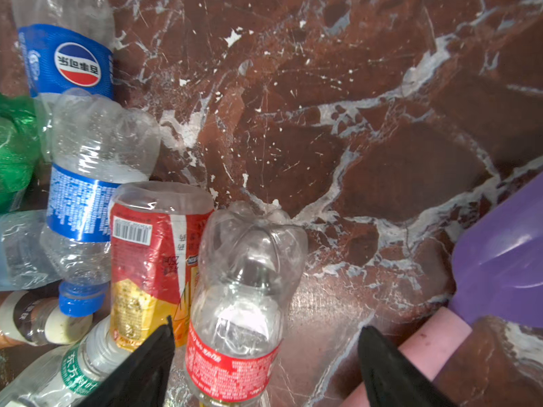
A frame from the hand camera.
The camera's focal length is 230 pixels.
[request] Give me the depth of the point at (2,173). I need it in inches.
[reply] Its depth is about 7.1 inches.
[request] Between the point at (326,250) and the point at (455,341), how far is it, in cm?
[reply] My estimate is 8.6 centimetres.
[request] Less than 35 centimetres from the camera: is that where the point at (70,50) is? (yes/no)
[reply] Yes
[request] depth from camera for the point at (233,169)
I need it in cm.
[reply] Maybe 17.8 centimetres.
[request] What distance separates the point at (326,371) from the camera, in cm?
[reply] Estimated at 17.1 centimetres.
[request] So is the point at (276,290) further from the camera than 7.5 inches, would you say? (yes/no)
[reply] No
